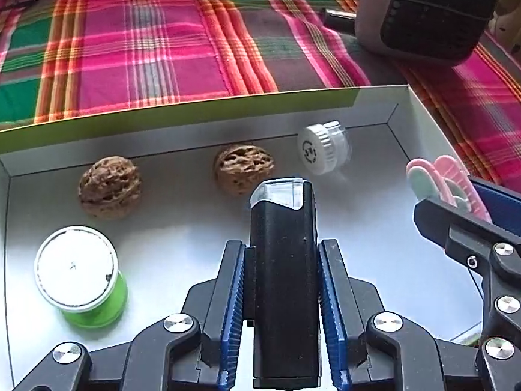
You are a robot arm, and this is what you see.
**Does the white cap near (322, 143) surpass 50mm in width? Return a boolean.**
False

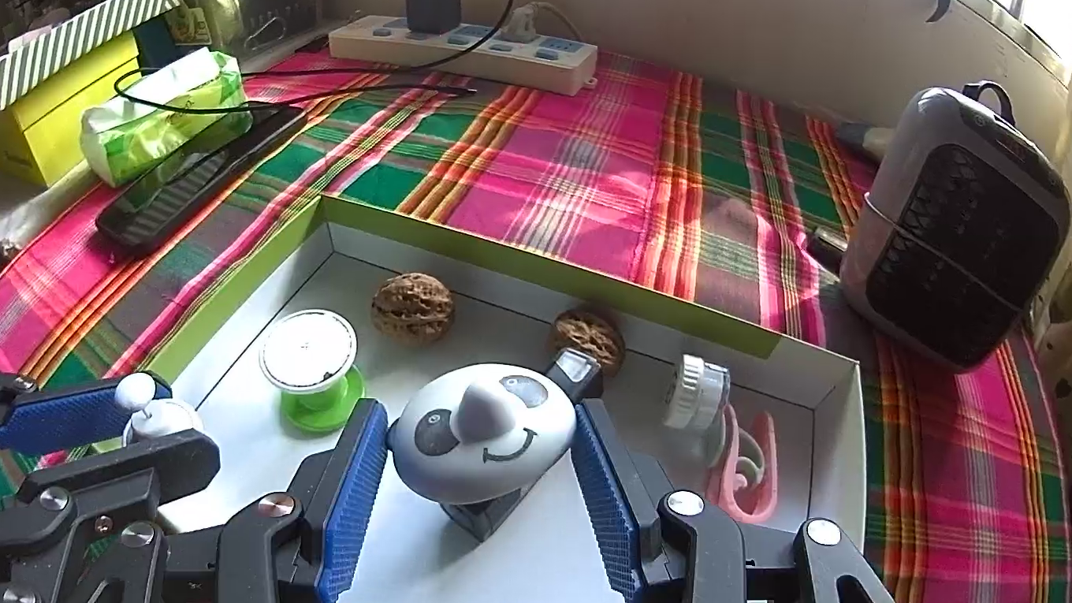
**Does the white panda-face disc near (479, 430) surpass 19mm in width? Return a boolean.**
True

